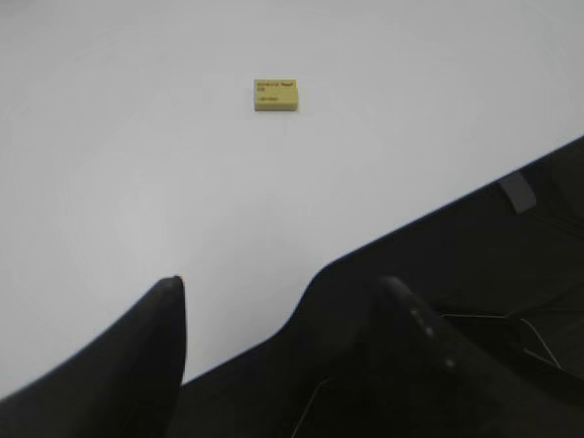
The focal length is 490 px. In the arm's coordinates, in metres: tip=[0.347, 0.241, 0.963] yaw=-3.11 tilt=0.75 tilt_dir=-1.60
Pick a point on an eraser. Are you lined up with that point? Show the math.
Eraser: at (276, 94)
Spot straight below the gripper: (253, 349)
Gap right in the picture ≈ 0.014 m
Gap up in the picture ≈ 0.176 m
Picture right, in the arm's axes = (cos(yaw), sin(yaw)) = (cos(-3.11), sin(-3.11)) = (-1.000, -0.032)
Picture up, in the arm's axes = (-sin(yaw), cos(yaw)) = (0.032, -1.000)
Move = gap right × picture right + gap up × picture up = 0.014 × (-1.000, -0.032) + 0.176 × (0.032, -1.000) = (-0.008, -0.176) m
New position = tip + move = (0.347, 0.241) + (-0.008, -0.176) = (0.339, 0.065) m
Distance to move = √((-0.008)² + (-0.176)²) = 0.176 m
Lined up (within 0.02 m)? 0.176 ≥ 0.02, so no
